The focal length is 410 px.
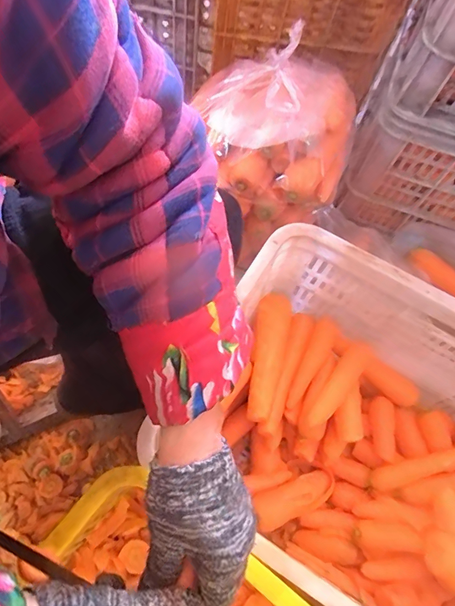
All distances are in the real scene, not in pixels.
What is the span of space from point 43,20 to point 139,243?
0.120 metres

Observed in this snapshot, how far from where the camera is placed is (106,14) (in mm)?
191

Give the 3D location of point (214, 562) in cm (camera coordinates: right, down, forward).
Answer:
(-0.9, 16.8, 25.4)

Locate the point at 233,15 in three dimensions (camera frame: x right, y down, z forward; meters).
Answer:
(0.005, -0.409, 0.625)

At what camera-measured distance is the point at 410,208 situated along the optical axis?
82.2 cm

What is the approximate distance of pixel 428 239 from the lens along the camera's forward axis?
0.848 m

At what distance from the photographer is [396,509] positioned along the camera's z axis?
0.600 metres

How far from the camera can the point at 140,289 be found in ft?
0.860

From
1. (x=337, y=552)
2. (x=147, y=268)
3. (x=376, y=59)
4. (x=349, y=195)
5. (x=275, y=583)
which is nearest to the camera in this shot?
(x=147, y=268)

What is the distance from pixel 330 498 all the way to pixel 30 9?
68.2 cm

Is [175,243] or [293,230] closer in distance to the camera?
[175,243]

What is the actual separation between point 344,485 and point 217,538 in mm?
452

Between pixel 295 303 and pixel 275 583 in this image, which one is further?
pixel 295 303

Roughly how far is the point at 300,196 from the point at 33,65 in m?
0.465

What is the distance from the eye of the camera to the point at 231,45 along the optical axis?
26.35 inches

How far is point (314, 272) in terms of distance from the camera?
591mm

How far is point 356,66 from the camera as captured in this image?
0.715m

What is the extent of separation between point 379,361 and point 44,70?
60.6 centimetres

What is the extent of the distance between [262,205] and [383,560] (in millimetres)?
525

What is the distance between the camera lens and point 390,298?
0.546 m

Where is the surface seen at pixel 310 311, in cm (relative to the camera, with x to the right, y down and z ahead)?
(13.0, 1.7, 67.3)

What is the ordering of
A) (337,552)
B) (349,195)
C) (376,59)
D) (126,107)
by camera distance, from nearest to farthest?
(126,107)
(337,552)
(376,59)
(349,195)

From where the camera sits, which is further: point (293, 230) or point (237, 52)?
point (237, 52)
